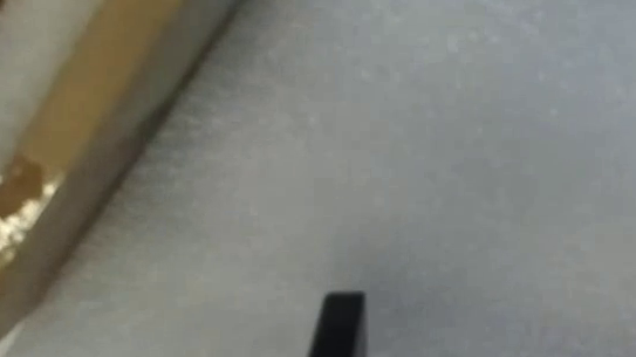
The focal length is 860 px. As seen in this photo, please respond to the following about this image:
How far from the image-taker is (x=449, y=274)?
16.9 centimetres

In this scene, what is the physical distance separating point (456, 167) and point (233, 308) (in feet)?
0.190

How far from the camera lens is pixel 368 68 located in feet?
0.527

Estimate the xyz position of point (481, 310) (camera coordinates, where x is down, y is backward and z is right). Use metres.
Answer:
(0.027, -0.169, 0.033)

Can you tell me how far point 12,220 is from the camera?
0.139m

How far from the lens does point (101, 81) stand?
12.8cm

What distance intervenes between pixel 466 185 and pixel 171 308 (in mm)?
71

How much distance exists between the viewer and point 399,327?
175 millimetres

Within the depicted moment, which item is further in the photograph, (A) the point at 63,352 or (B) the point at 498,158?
(A) the point at 63,352

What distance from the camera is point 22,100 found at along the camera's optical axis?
13.7cm

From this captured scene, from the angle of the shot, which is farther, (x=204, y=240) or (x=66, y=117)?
(x=204, y=240)

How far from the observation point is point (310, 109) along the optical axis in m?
0.166

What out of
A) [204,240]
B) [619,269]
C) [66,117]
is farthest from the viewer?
[204,240]

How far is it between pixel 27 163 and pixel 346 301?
0.180 feet

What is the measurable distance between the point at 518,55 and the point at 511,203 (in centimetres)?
2.8

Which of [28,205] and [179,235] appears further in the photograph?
[179,235]

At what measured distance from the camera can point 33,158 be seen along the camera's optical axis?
134mm

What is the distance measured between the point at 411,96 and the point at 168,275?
2.61 inches

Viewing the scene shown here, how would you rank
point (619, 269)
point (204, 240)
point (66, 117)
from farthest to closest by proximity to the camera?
point (204, 240) → point (619, 269) → point (66, 117)

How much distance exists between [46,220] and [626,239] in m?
0.102

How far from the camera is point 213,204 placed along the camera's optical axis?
178mm

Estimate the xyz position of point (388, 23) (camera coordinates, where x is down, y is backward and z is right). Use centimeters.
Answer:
(-2.8, -15.7, 1.3)

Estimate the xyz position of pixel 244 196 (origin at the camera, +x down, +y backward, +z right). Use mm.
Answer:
(4, -176, -14)
